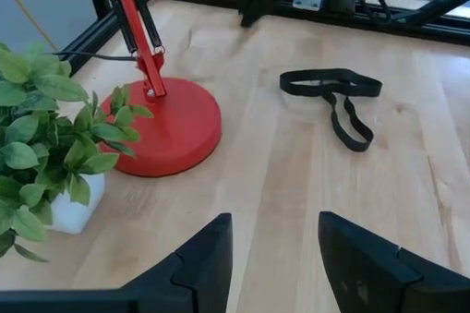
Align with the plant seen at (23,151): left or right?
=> Left.
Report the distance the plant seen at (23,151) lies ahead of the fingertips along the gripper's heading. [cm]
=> Around 6.3 cm.
